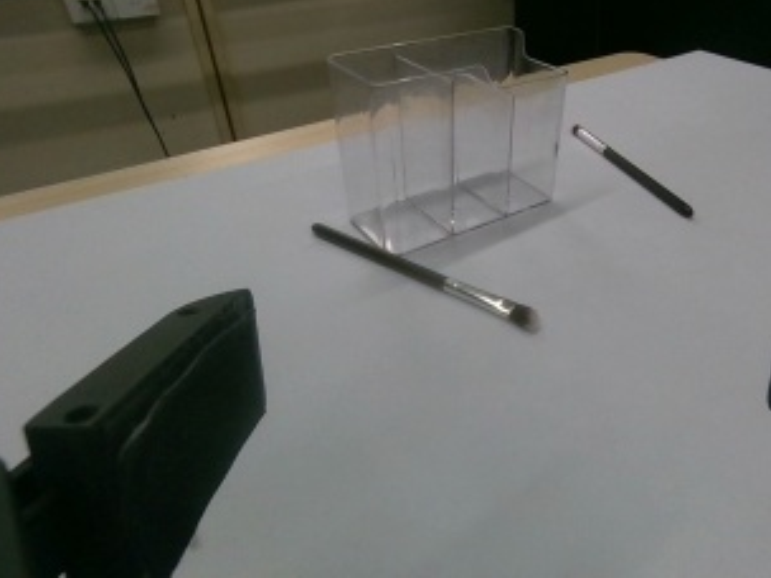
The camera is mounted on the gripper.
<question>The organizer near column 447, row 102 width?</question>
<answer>~13.0 centimeters</answer>
